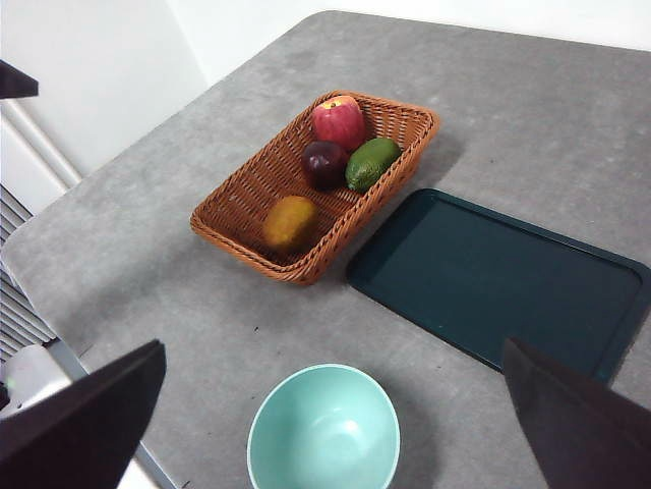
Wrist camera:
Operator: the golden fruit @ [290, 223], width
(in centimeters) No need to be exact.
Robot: My estimate is 5cm.
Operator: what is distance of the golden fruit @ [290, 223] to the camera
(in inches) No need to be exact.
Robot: Maybe 20in.
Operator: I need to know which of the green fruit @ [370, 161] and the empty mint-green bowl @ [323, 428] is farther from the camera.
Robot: That's the green fruit.
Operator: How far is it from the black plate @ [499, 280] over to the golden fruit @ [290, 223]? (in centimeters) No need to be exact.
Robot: It's about 23cm.
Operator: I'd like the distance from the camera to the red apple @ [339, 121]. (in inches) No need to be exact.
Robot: I'd estimate 23in.
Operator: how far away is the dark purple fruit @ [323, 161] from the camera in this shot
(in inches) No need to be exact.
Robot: The camera is 22in from the dark purple fruit @ [323, 161].
